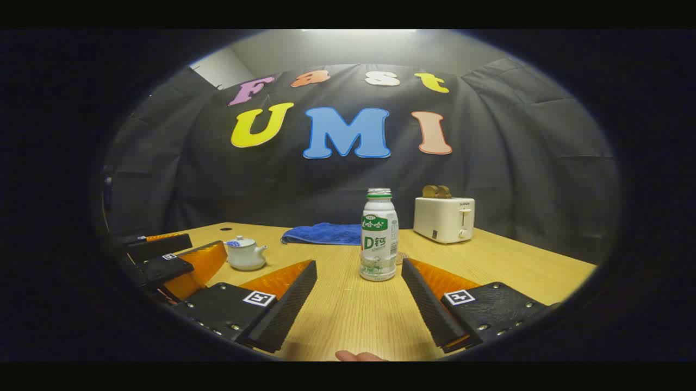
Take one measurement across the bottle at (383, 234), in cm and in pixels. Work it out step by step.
Physical span ≈ 6.3 cm
Edges: (361, 234), (399, 235)
Span in the image = √((399 − 361)² + (235 − 234)²) = 38 px
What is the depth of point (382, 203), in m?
0.25
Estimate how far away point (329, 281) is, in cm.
25.7
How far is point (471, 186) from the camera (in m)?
0.62
